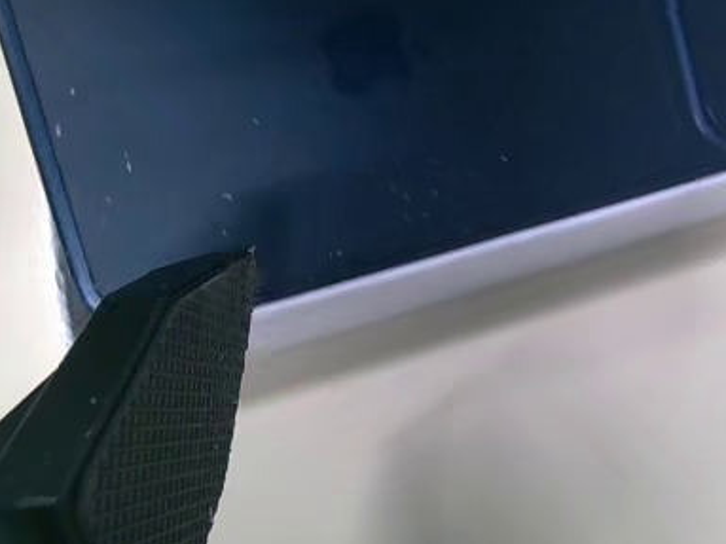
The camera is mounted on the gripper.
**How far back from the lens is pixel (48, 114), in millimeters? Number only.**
125

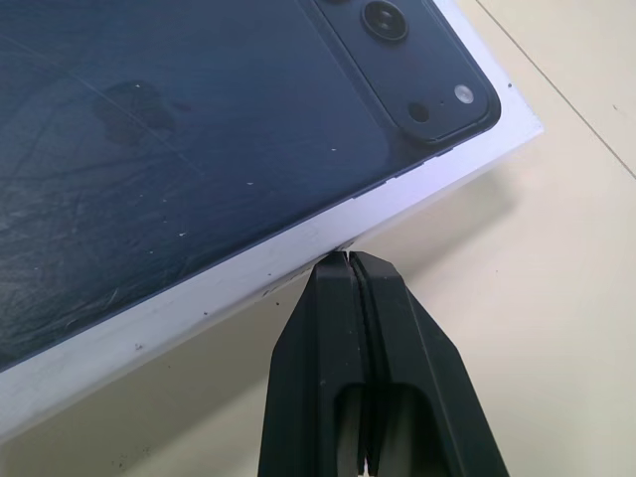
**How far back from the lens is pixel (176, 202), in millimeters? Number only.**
85

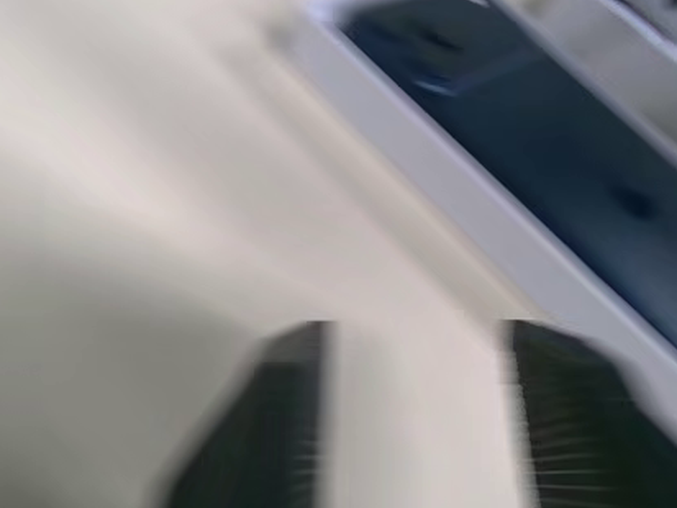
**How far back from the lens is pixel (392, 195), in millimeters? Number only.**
186

